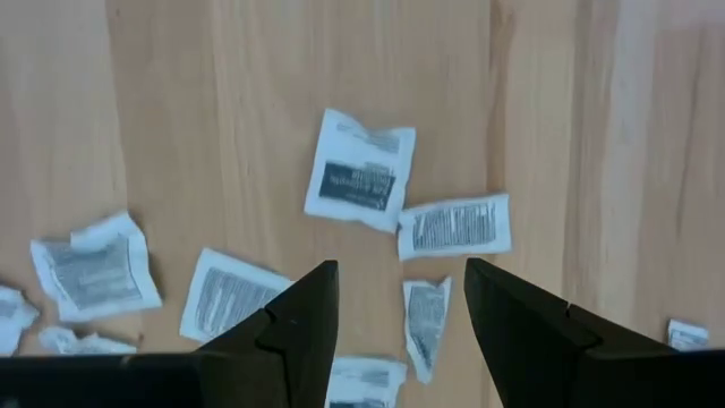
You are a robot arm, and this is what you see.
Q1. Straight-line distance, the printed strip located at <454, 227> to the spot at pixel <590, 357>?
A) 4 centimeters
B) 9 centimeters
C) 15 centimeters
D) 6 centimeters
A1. C) 15 centimeters

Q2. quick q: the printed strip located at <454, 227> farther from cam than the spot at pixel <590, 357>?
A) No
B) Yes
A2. B) Yes

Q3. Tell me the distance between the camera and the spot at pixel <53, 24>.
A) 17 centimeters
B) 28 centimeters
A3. A) 17 centimeters

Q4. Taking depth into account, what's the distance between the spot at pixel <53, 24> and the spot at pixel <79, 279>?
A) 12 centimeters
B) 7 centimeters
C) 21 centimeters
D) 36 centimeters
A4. A) 12 centimeters

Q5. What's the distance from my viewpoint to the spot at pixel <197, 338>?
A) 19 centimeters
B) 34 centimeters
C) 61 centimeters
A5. A) 19 centimeters

